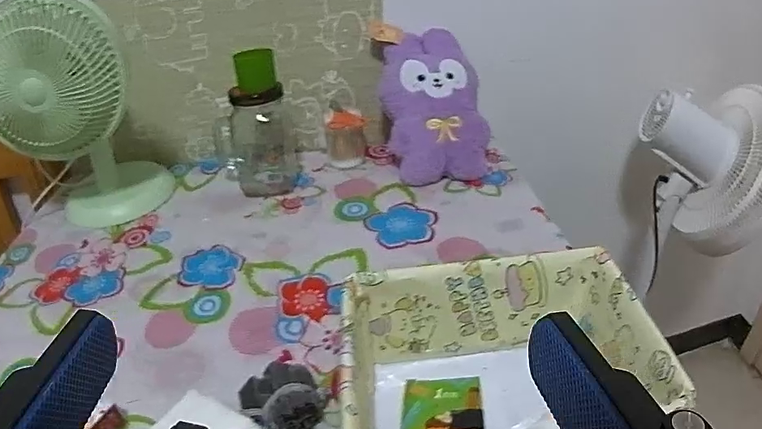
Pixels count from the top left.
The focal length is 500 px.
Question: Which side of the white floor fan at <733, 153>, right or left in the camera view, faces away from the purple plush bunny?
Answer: right

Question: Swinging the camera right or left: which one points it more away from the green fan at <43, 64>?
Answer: right

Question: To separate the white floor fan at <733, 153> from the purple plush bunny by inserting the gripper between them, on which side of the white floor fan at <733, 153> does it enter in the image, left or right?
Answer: left

